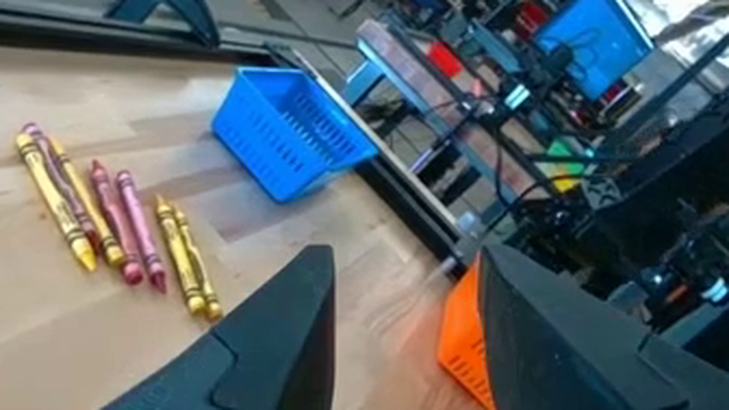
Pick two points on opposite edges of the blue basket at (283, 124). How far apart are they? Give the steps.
Real size ≈ 10.9 cm
Opposite edges: (237, 75), (330, 178)
Size in pixels = sqrt((330 - 237)^2 + (178 - 75)^2) = 139 px
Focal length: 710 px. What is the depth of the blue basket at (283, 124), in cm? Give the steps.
Distance from the camera = focal length * real size / size in pixels = 710 * 10.9 / 139 = 55.7 cm
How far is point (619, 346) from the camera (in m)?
0.071
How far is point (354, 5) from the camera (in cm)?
469.9
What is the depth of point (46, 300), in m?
0.318
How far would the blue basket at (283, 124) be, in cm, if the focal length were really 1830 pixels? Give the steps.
Distance from the camera = focal length * real size / size in pixels = 1830 * 10.9 / 139 = 143.5 cm
